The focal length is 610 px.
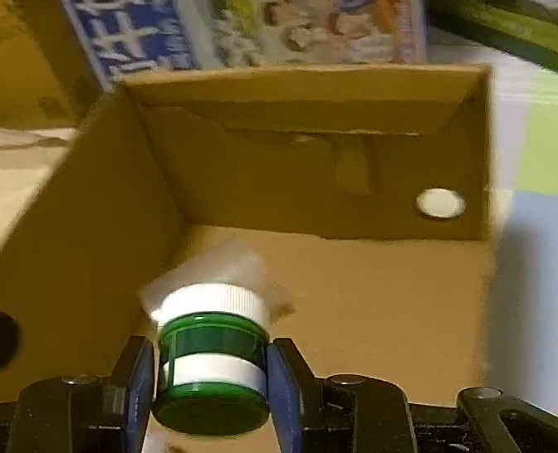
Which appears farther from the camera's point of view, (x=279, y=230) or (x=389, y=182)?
(x=279, y=230)

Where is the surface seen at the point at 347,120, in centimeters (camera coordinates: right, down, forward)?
(3.7, -5.5, 32.4)

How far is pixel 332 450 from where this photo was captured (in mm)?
96

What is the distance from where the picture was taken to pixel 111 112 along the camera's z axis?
34.3 centimetres

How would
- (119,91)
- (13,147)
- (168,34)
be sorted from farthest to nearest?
(13,147)
(168,34)
(119,91)

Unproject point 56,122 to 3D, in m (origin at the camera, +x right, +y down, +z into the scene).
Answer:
(-0.438, -0.206, 1.167)

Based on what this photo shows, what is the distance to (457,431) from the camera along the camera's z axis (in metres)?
0.089

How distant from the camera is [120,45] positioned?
1.577 ft

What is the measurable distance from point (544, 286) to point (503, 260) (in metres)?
0.031

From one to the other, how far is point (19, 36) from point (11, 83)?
124 millimetres

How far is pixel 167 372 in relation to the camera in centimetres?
12.8

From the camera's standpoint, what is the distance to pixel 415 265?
0.373 m

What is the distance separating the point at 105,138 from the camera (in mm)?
341

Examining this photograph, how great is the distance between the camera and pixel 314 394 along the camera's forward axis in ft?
0.340

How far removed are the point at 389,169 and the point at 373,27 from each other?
165 millimetres

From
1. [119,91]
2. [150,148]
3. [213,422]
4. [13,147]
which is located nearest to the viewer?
[213,422]

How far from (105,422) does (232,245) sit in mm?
284

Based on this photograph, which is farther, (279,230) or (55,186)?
(279,230)

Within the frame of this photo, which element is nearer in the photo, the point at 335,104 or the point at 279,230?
the point at 335,104

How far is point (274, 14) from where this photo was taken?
454mm

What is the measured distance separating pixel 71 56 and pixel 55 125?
0.483 feet

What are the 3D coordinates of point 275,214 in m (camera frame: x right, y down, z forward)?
(-0.002, -0.008, 0.402)
